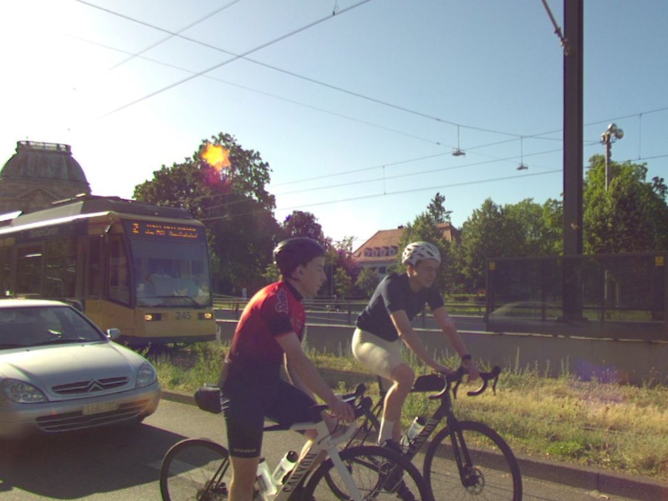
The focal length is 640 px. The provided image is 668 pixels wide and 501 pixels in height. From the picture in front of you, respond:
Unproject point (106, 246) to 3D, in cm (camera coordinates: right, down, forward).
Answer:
(-467, -7, 1365)

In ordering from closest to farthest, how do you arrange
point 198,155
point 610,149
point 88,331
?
point 88,331
point 610,149
point 198,155

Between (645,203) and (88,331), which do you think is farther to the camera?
(645,203)

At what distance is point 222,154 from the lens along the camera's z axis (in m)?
74.3

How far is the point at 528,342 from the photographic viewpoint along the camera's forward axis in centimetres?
1862

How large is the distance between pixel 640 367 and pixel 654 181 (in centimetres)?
7045

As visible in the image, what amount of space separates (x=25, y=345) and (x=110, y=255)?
19.3 ft

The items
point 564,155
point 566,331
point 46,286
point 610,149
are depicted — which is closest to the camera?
point 564,155

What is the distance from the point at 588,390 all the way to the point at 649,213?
28047 millimetres

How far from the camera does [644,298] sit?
875 cm

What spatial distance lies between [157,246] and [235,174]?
60571 mm

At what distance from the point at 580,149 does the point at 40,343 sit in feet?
26.2

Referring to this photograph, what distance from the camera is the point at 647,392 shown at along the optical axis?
26.1 ft

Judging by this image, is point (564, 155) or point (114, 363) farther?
point (564, 155)

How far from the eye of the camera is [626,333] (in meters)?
8.81

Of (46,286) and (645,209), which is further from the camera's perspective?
(645,209)

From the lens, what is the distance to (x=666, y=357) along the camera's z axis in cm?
844

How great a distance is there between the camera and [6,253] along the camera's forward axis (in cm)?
1724

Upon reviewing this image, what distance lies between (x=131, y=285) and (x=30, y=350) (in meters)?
8.23

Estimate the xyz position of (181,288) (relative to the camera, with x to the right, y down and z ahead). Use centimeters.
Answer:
(-358, 88, 1546)

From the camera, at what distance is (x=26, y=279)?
15733 millimetres

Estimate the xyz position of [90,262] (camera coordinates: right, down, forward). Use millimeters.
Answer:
(-5077, 254, 13913)

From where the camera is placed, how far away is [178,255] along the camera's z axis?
14.8 meters
